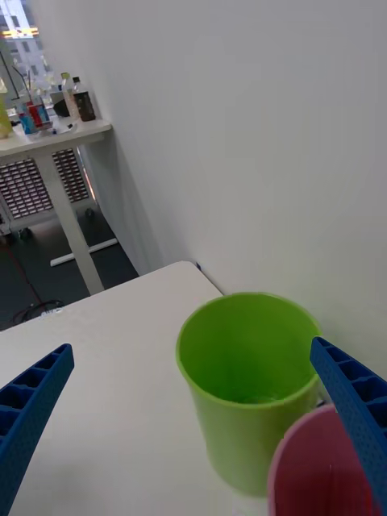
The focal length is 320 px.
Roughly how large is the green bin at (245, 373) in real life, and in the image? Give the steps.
True span ≈ 26.7 cm
Edges: (243, 492), (249, 293)
Span in pixels = √((249 - 243)² + (492 - 293)²) = 199 px
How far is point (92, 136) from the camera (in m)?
1.331
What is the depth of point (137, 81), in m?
0.847
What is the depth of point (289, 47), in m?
0.348
